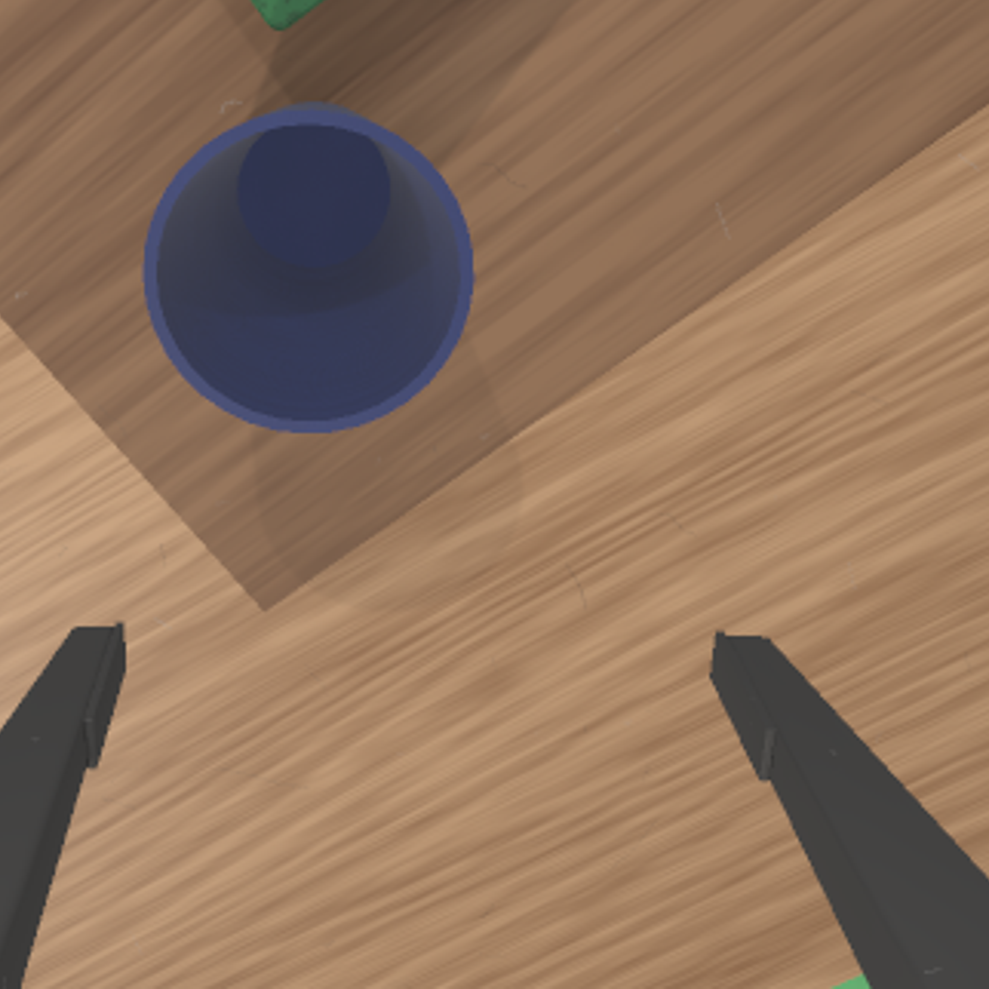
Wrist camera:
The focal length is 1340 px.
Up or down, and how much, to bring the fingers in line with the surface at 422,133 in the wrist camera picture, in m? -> Up by 0.032 m.
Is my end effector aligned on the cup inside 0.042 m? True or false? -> True.
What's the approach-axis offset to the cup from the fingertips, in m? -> Approx. 0.232 m.
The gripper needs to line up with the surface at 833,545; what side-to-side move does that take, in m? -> Right by 0.148 m.
